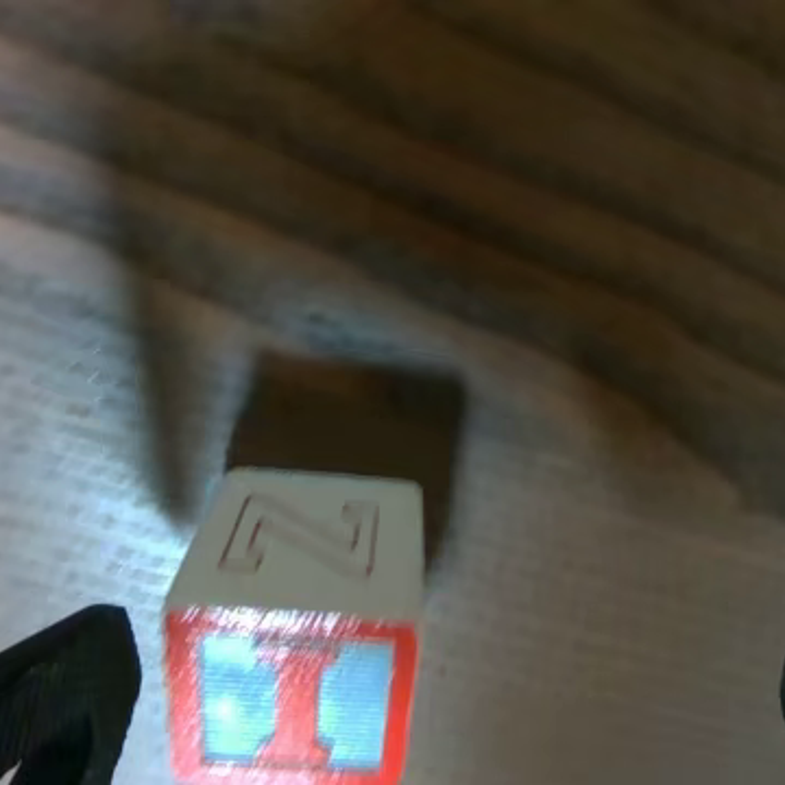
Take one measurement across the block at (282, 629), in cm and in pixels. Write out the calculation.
Physical size: about 2.8 cm
Edges: (164, 621), (414, 638)
Apparent size = sqrt((414 - 164)^2 + (638 - 621)^2) = 251 px
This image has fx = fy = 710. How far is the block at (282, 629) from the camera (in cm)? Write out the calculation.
Distance = focal length * physical size / apparent size = 710 * 2.8 / 251 = 7.9 cm
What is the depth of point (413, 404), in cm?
10.2
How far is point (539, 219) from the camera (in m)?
0.092
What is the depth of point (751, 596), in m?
0.121
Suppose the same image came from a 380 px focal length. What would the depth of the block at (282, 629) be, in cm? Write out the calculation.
Distance = focal length * physical size / apparent size = 380 * 2.8 / 251 = 4.2 cm
